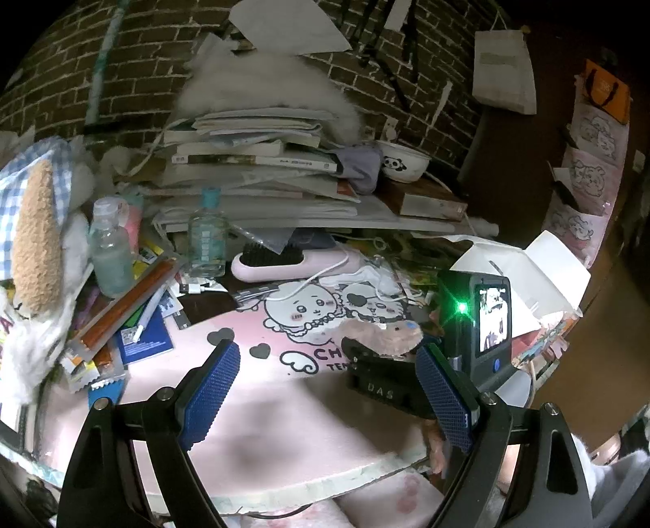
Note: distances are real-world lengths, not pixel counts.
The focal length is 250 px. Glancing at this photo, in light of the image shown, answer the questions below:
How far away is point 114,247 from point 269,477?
247 millimetres

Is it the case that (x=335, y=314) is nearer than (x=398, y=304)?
Yes

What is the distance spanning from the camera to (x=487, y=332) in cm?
13.9

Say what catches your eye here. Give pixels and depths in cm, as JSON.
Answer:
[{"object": "white box", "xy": [539, 276], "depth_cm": 30.0}]

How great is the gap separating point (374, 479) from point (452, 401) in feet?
0.507

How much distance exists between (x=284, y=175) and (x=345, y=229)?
169 mm

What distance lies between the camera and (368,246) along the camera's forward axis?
1.512 ft

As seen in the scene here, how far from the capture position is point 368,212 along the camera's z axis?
0.390 m

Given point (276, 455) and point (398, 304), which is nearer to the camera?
point (276, 455)

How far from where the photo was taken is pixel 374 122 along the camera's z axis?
604 millimetres

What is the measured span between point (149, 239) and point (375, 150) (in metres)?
0.391

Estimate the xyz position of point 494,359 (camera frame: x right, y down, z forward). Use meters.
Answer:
(0.119, 0.058, 0.140)

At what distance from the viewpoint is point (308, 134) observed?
1.075 feet

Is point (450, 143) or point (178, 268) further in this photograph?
point (450, 143)

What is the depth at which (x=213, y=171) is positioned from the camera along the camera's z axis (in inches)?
12.12

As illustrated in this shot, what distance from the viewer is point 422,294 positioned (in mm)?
410

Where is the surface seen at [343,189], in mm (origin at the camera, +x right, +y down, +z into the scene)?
(30, -140, 384)

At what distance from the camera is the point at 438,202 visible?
0.417 meters
